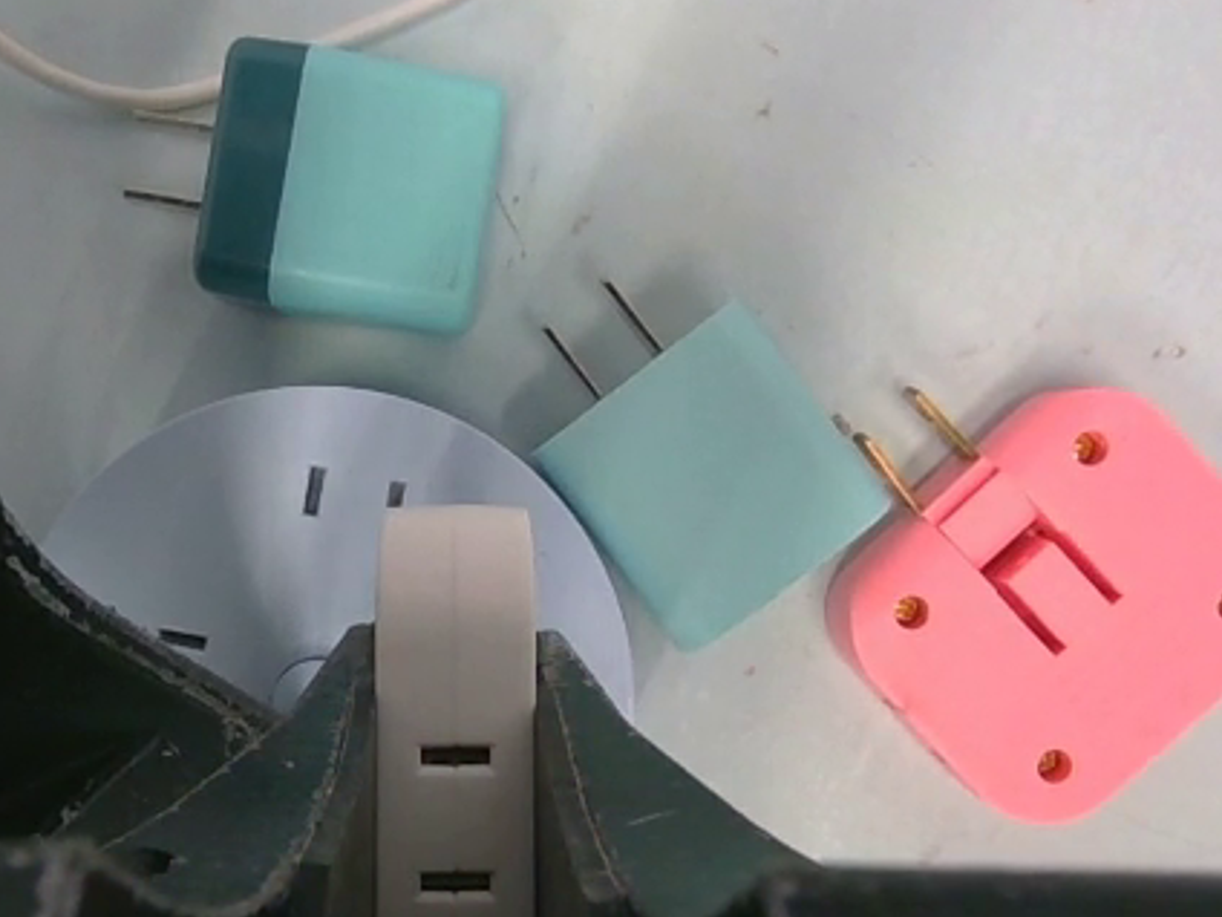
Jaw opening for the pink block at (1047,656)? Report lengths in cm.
6.5 cm
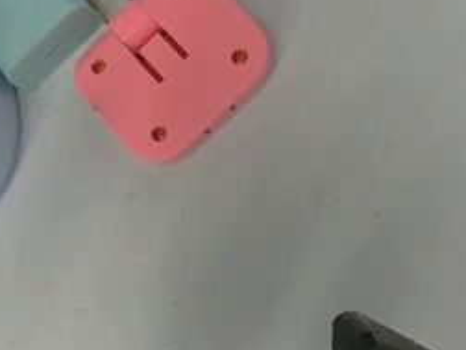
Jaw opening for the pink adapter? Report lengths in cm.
6.3 cm
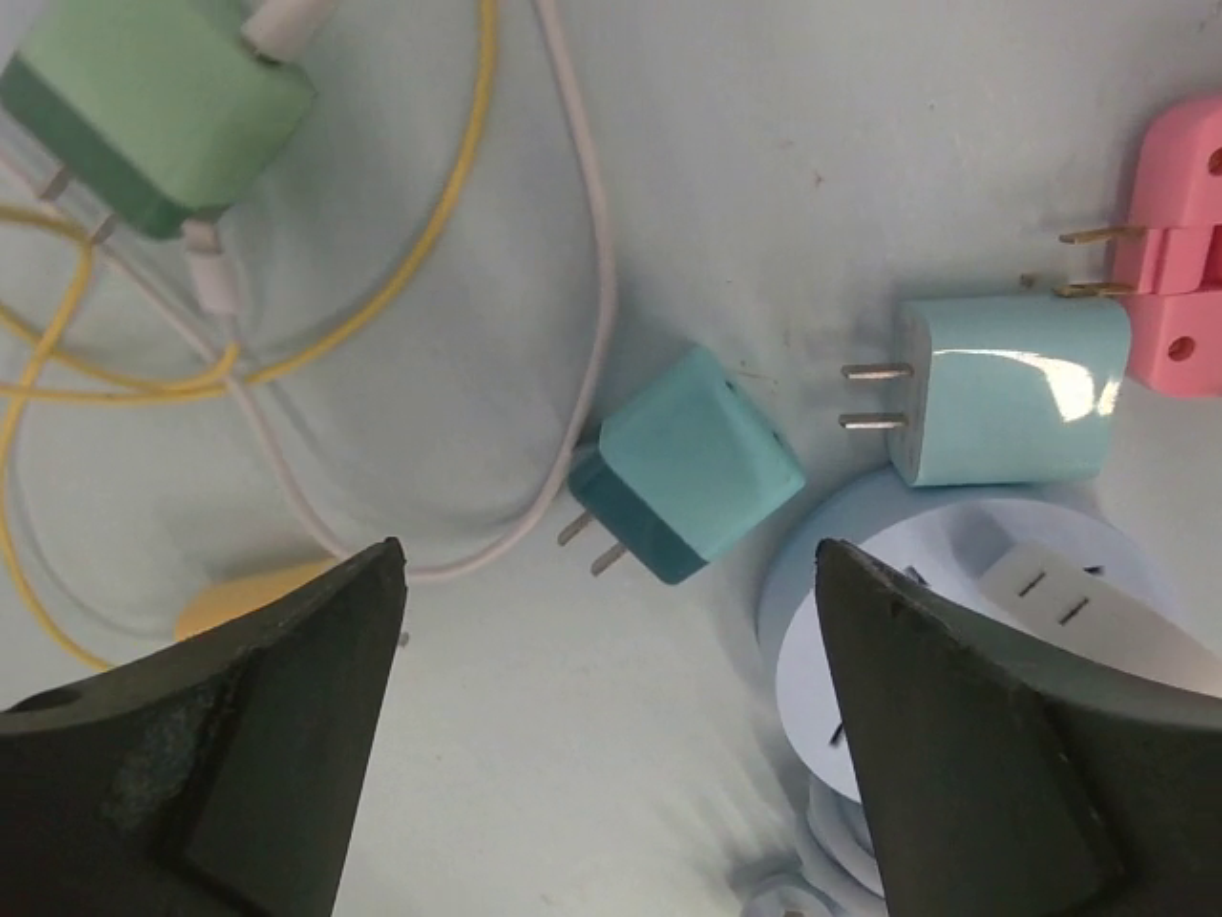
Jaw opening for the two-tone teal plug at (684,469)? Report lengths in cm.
4.5 cm
